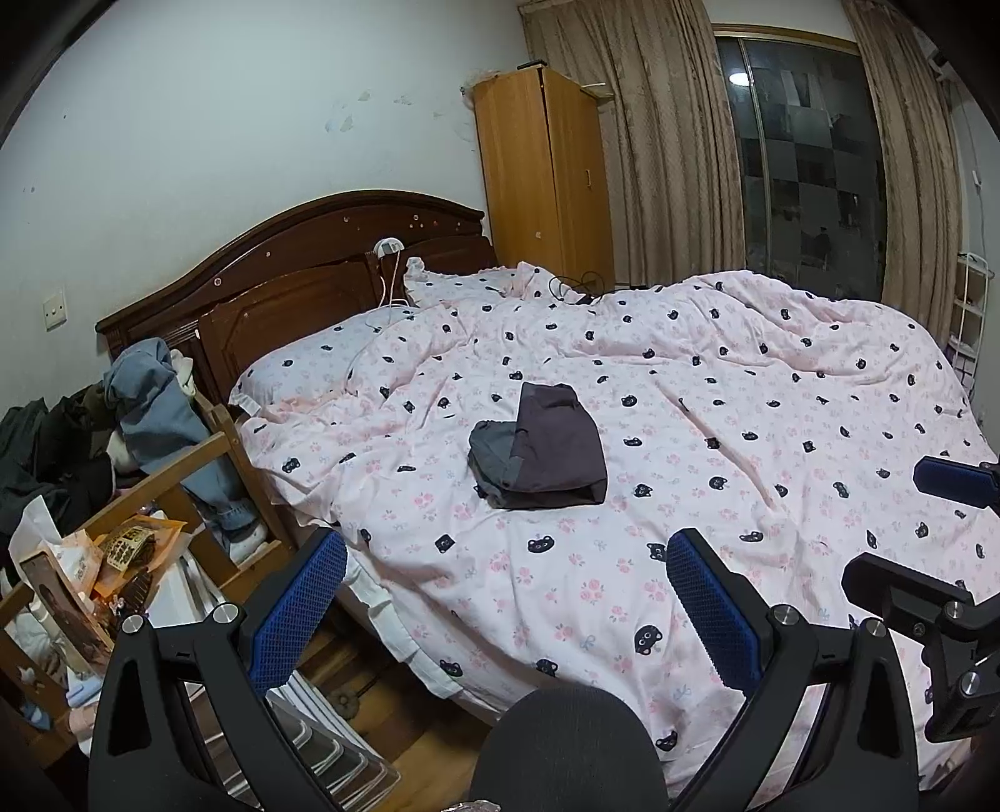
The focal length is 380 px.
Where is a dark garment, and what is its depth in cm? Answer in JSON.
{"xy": [544, 447], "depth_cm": 50.6}
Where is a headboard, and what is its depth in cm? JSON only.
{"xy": [325, 275], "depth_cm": 117.3}
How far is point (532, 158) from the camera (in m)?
1.516
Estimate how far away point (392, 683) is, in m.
0.686
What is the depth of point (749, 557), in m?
0.352
